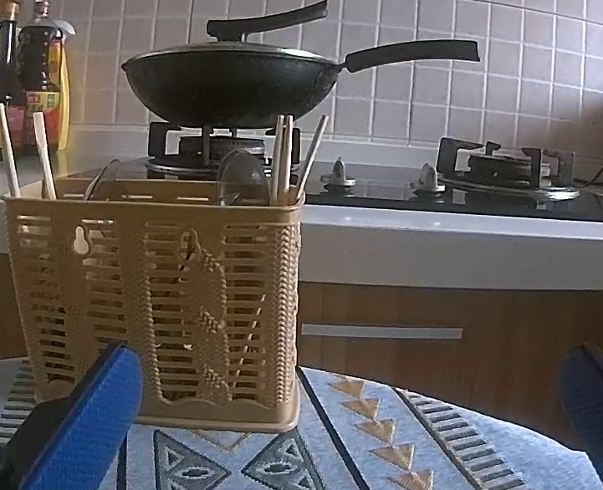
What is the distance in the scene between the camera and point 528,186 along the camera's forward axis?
0.635 meters

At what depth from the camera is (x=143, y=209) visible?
0.886 feet

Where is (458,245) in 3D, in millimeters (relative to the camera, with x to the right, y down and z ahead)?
(130, 1, 415)

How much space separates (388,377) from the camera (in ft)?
1.500

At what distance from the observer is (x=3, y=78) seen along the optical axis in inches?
29.22

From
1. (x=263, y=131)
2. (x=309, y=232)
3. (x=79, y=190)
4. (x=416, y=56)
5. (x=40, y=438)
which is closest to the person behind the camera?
(x=40, y=438)

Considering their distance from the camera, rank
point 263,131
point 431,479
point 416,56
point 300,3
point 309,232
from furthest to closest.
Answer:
point 300,3, point 263,131, point 416,56, point 309,232, point 431,479

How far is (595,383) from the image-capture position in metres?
0.089

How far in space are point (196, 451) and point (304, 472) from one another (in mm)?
67

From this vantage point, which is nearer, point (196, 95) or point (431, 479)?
point (431, 479)

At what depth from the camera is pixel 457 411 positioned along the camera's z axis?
13.06 inches

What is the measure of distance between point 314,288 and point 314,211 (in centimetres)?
7.2

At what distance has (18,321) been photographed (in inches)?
18.43

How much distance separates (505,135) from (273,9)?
53.0cm

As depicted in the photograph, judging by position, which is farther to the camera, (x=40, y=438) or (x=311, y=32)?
(x=311, y=32)

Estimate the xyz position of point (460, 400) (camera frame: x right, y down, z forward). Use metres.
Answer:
(0.149, 0.152, 0.464)

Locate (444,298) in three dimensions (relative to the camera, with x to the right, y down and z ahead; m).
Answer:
(0.123, 0.048, 0.435)

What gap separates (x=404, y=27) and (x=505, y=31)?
211mm

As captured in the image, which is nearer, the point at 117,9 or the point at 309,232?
the point at 309,232

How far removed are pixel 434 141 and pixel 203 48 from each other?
56.2 centimetres

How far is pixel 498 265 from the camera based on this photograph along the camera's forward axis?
1.371ft

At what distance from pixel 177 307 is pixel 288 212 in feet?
0.279

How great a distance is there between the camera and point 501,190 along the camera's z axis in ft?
2.079
